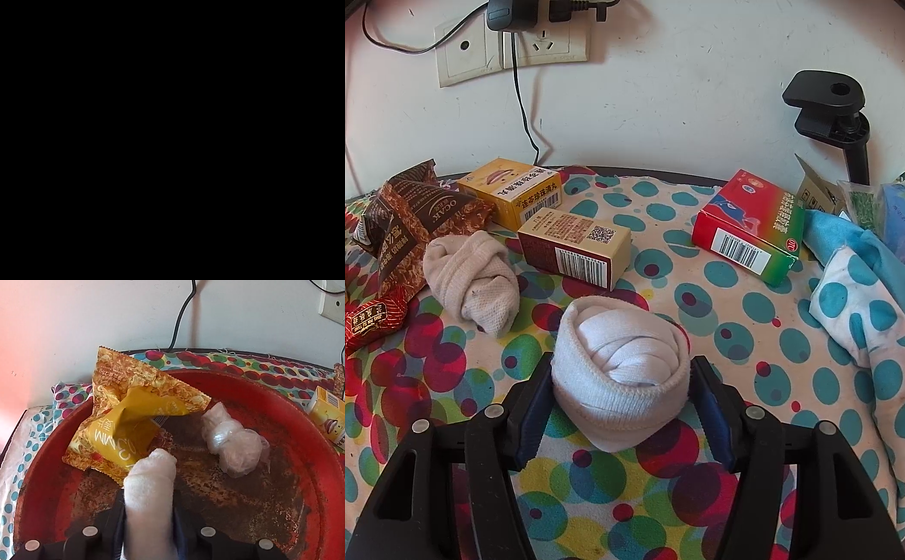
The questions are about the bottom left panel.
(1) Give me the range from the camera to the surface at [137, 496].
Solution: 0.096 metres
(2) Tell me how much more distant the yellow snack bag at [132, 427] is than the rolled white sock at [149, 502].
Solution: 0.059 metres
(3) Give me the range from the camera to the surface at [114, 313].
Solution: 0.316 metres
(4) The yellow snack bag at [132, 427] is how far from the surface at [137, 496]?
Solution: 0.069 metres
(5) From the surface at [209, 553], how far is the rolled white sock at [149, 502]?
Solution: 0.043 metres
(6) Is the surface at [302, 532] at less than 0.076 metres from the camera?
Solution: no
(7) Give me the range from the camera to the surface at [209, 553].
Solution: 0.064 metres
(8) What's the depth to the surface at [206, 472]?
Solution: 0.190 metres
